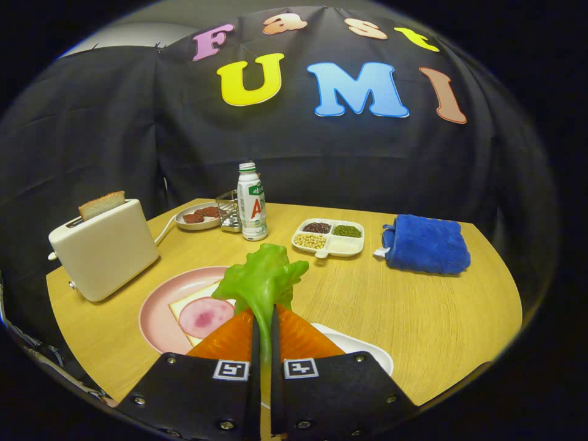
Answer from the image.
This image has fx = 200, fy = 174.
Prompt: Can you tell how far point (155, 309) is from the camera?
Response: 21.3 centimetres

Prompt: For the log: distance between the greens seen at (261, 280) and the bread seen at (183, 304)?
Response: 17.8 centimetres

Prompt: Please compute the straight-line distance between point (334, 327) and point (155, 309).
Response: 26.3 centimetres

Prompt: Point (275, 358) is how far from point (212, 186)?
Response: 86.0 centimetres

